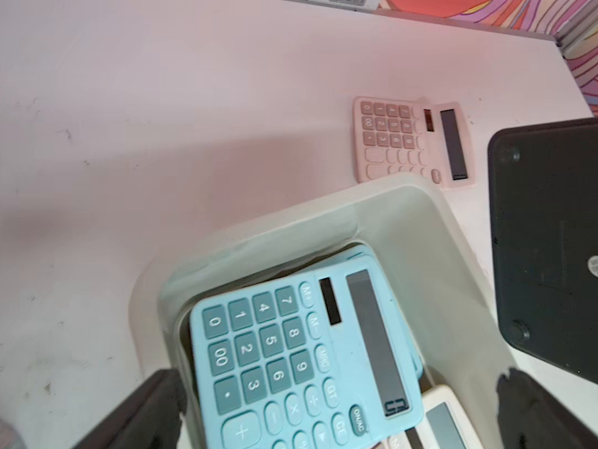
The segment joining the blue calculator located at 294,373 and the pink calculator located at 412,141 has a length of 30.2 cm.
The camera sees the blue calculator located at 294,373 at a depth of 24.9 cm.
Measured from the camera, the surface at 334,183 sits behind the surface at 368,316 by 13.9 cm.
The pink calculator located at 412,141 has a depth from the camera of 44.0 cm.
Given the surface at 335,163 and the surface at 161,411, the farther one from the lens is the surface at 335,163.
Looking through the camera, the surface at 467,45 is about 57.4 cm away.
